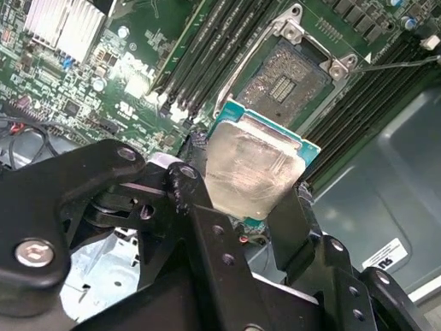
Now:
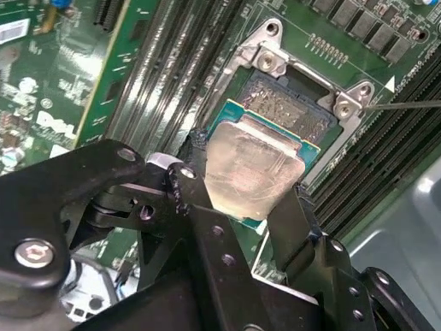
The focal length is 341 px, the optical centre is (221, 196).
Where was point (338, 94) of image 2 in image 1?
[334, 60]
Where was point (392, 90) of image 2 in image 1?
[369, 62]
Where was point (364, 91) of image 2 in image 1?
[350, 61]
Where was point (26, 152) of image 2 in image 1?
[108, 83]
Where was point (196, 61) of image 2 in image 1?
[242, 27]
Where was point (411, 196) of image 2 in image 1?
[376, 142]
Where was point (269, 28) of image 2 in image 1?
[294, 10]
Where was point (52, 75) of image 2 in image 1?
[141, 27]
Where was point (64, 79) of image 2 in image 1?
[149, 30]
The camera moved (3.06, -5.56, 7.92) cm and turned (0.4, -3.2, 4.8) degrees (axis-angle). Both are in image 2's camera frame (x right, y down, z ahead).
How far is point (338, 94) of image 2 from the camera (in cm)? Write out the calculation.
Match in image 1: (334, 60)
Lens distortion: small
Corrected for the turn = (334, 60) rotated by (-0.4, 3.2, -4.8) degrees = (343, 50)
Disparity in y = 50 - 94 = -44 px
Pixels from centre = 50 - 196 = -146 px
Depth = (focal length * move down - pixels from centre * move ahead) / disparity = (341 * (-5.56) - (-146) * 7.92) / (-44) = (-1895.96 - (-1156.32)) / (-44) = -739.64 / (-44) = 16.8 cm
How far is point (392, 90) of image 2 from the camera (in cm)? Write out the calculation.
Match in image 1: (369, 62)
Lens distortion: small
Corrected for the turn = (369, 62) rotated by (-0.4, 3.2, -4.8) degrees = (380, 48)
Disparity in y = 48 - 90 = -42 px
Pixels from centre = 48 - 196 = -148 px
Depth = (focal length * move down - pixels from centre * move ahead) / disparity = (341 * (-5.56) - (-148) * 7.92) / (-42) = (-1895.96 - (-1172.16)) / (-42) = -723.8 / (-42) = 17.2 cm
